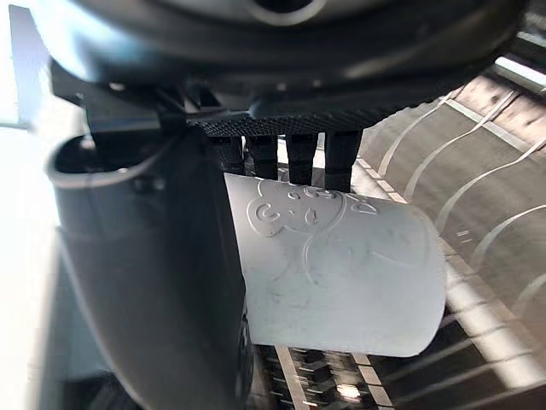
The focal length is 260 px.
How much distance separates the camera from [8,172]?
10.12 inches

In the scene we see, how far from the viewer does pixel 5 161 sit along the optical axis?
26.1 centimetres

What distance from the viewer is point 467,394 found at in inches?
6.49

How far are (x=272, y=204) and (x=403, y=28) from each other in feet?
0.21

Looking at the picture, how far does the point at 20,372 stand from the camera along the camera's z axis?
162 millimetres

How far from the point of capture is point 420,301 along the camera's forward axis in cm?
8.7

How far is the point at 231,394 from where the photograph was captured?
0.211 ft

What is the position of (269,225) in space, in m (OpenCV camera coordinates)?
(-0.003, 0.006, 0.088)

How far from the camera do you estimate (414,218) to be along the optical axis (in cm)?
9.9

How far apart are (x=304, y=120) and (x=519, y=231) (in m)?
0.25

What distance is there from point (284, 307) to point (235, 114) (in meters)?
0.06

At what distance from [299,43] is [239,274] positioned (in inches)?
2.19

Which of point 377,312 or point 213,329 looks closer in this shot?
point 213,329

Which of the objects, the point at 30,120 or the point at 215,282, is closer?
the point at 215,282

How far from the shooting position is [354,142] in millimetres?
110

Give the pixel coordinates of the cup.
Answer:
(340, 275)

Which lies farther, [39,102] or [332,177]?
[39,102]

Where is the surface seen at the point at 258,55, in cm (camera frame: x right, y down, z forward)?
(-0.4, -2.6, 4.3)
